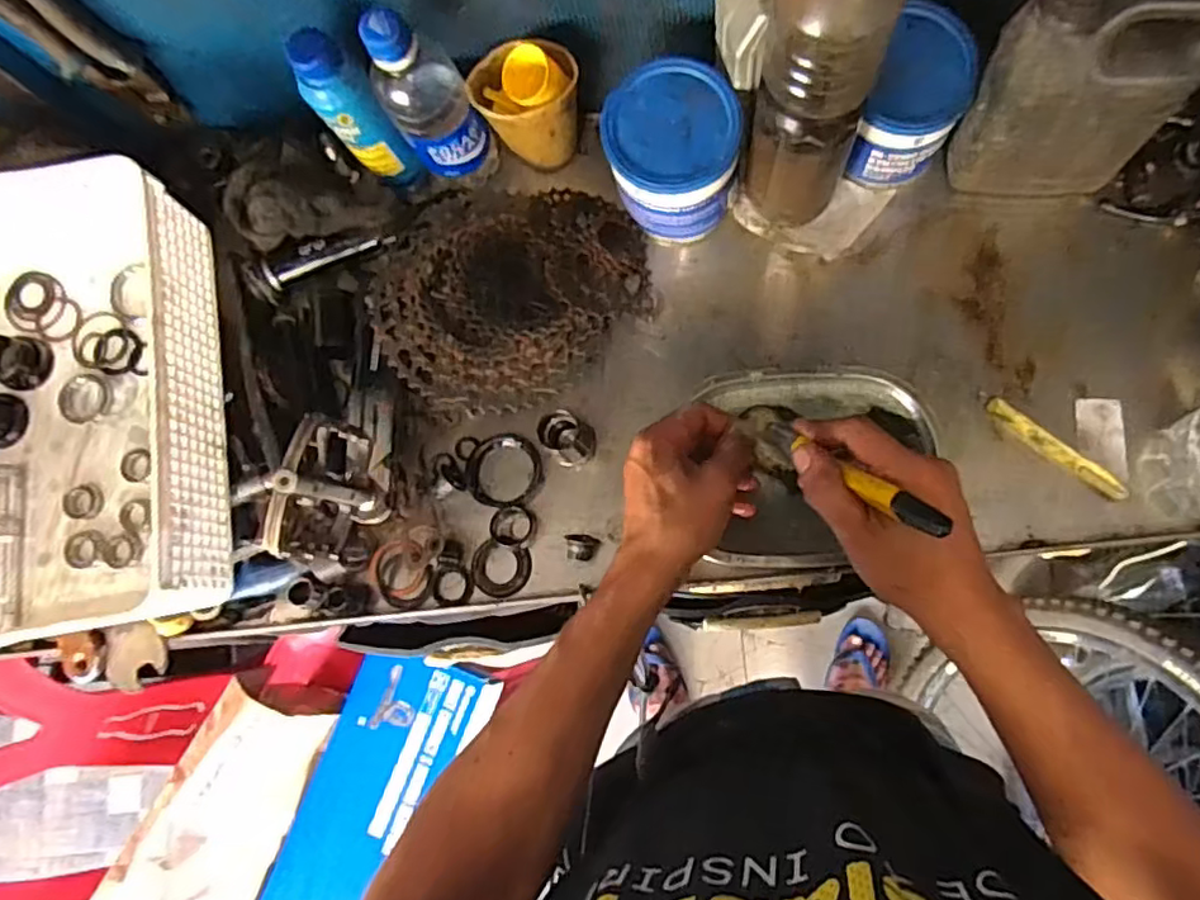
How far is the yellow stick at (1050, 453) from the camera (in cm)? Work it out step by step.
Edge pixels: (985, 404), (1125, 498)
Actual span ≈ 13.4 cm
Span in pixels = √((1125 − 985)² + (498 − 404)²) = 169 px
Focal length ≈ 720 px
Distance = focal length × actual span / span in pixels = 720 × 13.4 / 169 = 57.1 cm
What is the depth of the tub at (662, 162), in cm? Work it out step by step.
Edge pixels: (670, 57), (670, 242)
Actual span ≈ 14.7 cm
Span in pixels = 242 − 57 = 185 px
Distance = focal length × actual span / span in pixels = 720 × 14.7 / 185 = 57.2 cm
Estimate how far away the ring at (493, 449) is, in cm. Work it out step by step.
Edge pixels: (465, 470), (544, 470)
Actual span ≈ 6.4 cm
Span in pixels = 544 − 465 = 79 px
Distance = focal length × actual span / span in pixels = 720 × 6.4 / 79 = 58.3 cm
